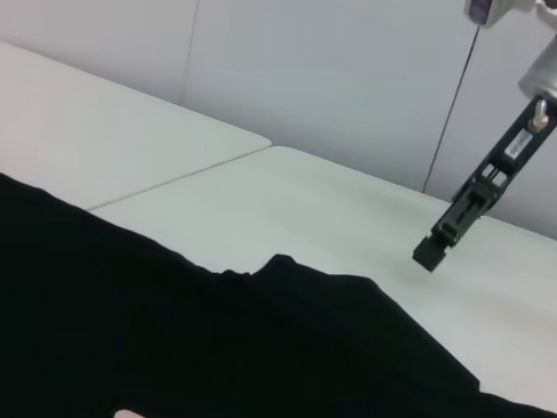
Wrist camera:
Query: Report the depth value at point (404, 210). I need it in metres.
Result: 0.800
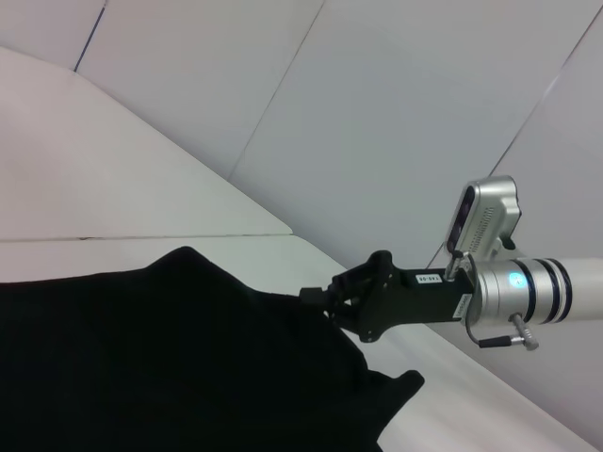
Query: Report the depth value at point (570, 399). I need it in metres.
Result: 0.797
